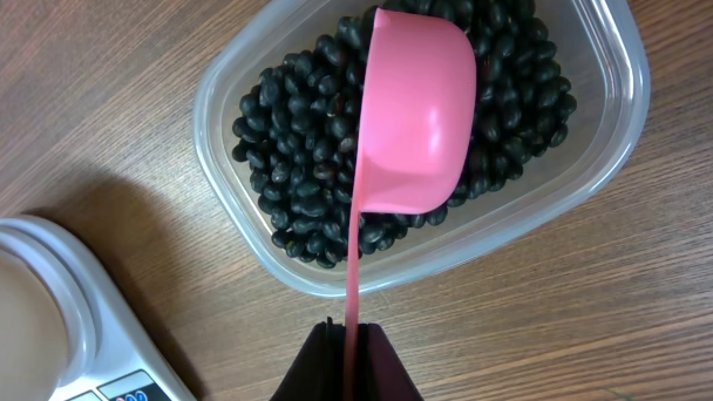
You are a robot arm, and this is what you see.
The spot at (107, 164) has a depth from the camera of 27.4 cm.
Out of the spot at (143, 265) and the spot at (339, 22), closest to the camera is the spot at (339, 22).
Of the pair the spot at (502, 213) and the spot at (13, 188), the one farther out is the spot at (13, 188).
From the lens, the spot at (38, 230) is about 28.1 cm away.
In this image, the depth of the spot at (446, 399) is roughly 25.2 cm.
